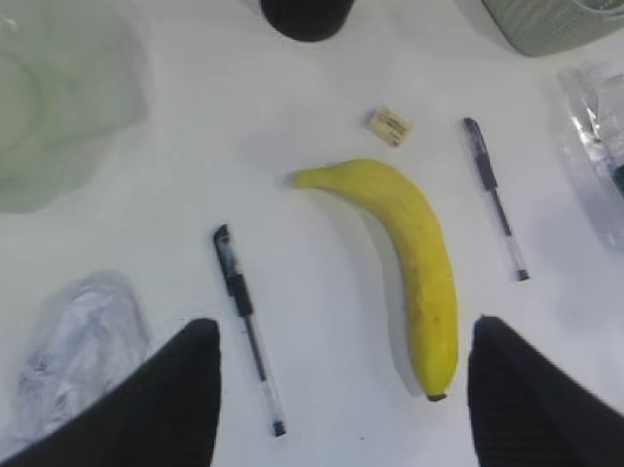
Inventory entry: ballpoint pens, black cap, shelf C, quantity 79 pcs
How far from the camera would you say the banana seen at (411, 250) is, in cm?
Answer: 43.3 centimetres
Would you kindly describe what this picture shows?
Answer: A yellow banana lies on a white surface with two pens, a small tan block, clear plastic packaging and a few partly visible containers, while dark gripper fingers show at the bottom edge.
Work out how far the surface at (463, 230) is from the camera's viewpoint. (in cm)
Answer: 48.7 centimetres
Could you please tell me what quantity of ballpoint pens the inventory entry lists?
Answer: The entry lists 79 pcs.
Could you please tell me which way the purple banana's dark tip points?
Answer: The banana is yellow; its dark tip points downwards.
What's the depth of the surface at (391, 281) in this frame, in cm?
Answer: 45.9 centimetres
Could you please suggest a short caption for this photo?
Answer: Banana and pens on a white surface
